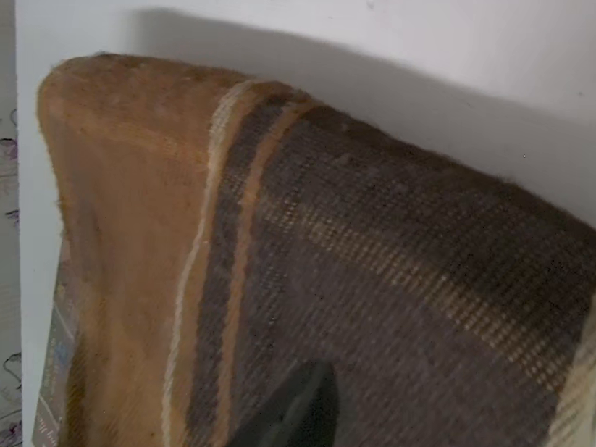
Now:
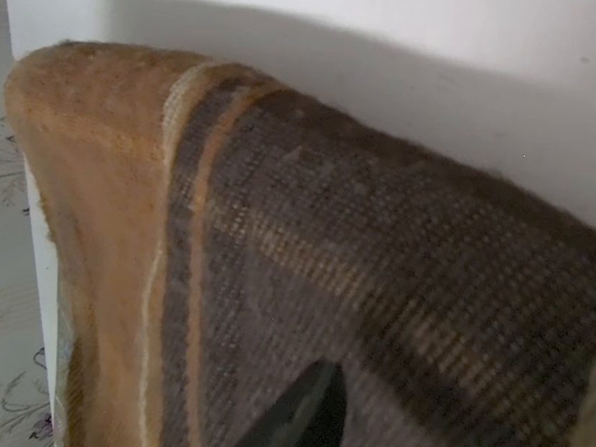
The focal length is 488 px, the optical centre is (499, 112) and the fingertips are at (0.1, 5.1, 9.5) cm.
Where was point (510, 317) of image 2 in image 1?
[524, 285]
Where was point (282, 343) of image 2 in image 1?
[322, 317]
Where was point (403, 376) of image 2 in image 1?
[433, 337]
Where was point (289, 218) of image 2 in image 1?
[337, 211]
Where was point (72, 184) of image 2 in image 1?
[98, 184]
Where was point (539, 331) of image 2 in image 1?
[545, 295]
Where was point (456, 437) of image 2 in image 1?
[476, 382]
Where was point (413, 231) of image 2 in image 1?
[445, 221]
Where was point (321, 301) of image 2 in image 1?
[362, 279]
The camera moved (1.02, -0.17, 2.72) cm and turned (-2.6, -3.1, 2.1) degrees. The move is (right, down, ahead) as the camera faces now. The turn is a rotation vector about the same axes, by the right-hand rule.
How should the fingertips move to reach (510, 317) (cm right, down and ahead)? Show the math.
Same point in image 1: (524, 285)
Lens distortion: small
With the camera's turn undone = (524, 285) rotated by (2.6, 3.1, -2.1) degrees = (556, 260)
Parallax in y = 260 - 317 = -57 px
Pixels from centre = 260 - 112 = 148 px
Depth = (focal length * move down - pixels from centre * move ahead) / parallax = (488 * (-0.17) - 148 * 2.72) / (-57) = (-82.96 - 402.56) / (-57) = -485.52 / (-57) = 8.5 cm
Right of the camera ≈ 0.2 cm
Down from the camera ≈ 3.3 cm
Offset = (right, down, depth) - fingertips = (0.2, 3.3, 8.5) - (0.1, 5.1, 9.5) = (0.1, -1.8, -1.0) cm
Would the fingertips close on that exact spot? no
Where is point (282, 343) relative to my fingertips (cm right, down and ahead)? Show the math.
Same point in image 1: (322, 317)
Lens distortion: small
With the camera's turn undone = (322, 317) rotated by (2.6, 3.1, -2.1) degrees = (361, 294)
Parallax in x = 361 - 282 = 79 px
Pixels from centre = 361 - 499 = -138 px
Depth = (focal length * move right - pixels from centre * move ahead) / parallax = (488 * 1.02 - (-138) * 2.72) / 79 = (497.76 - (-375.36)) / 79 = 873.12 / 79 = 11.1 cm
Right of the camera ≈ -5.0 cm
Down from the camera ≈ 4.9 cm
Offset = (right, down, depth) - fingertips = (-5.0, 4.9, 11.1) - (0.1, 5.1, 9.5) = (-5.1, -0.2, 1.6) cm
Would the fingertips close on that exact spot? no
